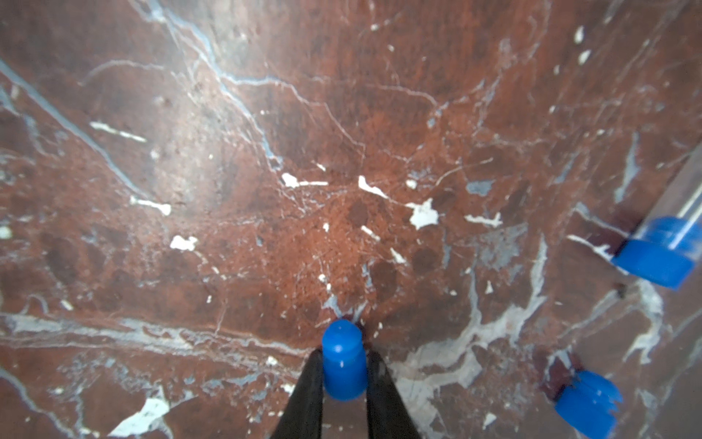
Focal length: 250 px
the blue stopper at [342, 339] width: 1.5 centimeters
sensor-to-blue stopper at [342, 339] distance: 8.5 centimeters
